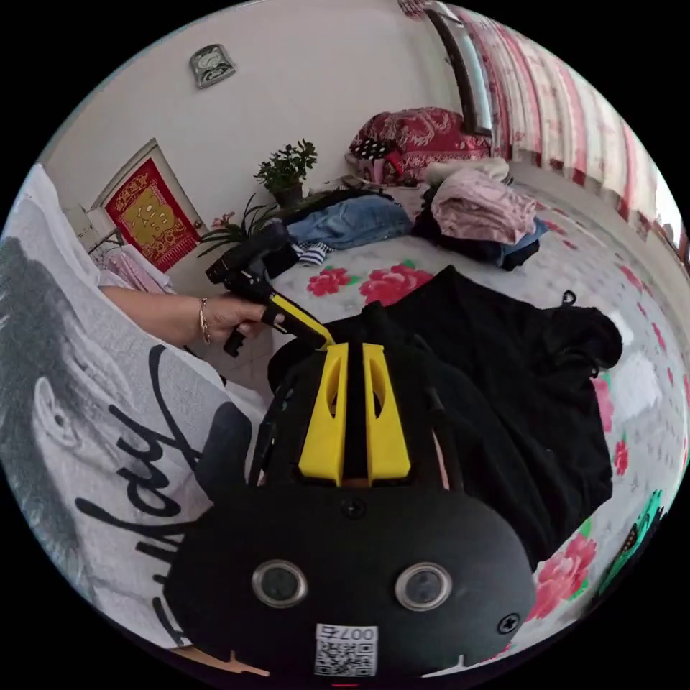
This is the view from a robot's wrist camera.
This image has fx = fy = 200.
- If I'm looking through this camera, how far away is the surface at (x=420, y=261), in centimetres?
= 56.3
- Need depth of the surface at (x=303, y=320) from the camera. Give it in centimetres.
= 26.7
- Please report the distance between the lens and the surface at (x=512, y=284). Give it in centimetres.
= 43.6
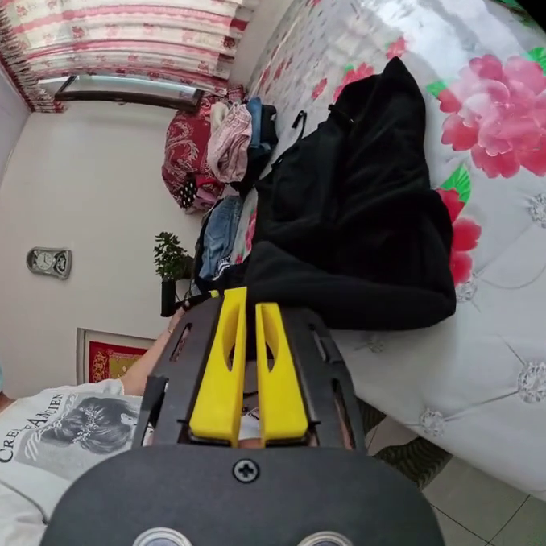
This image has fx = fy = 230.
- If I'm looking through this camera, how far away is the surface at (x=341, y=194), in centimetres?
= 36.9
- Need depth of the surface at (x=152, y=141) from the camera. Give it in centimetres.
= 206.9
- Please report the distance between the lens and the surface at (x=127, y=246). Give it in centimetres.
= 201.1
